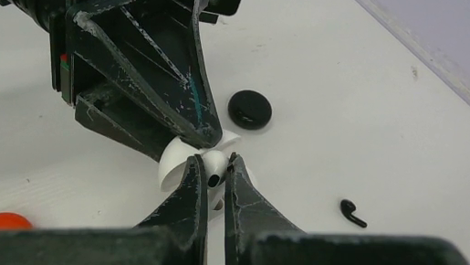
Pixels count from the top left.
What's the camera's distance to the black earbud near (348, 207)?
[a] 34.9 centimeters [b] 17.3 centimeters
a
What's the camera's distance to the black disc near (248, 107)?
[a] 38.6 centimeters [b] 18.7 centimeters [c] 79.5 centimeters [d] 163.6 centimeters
a
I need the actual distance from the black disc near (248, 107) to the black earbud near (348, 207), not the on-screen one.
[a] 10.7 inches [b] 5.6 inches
b
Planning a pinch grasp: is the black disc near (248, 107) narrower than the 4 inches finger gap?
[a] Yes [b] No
a
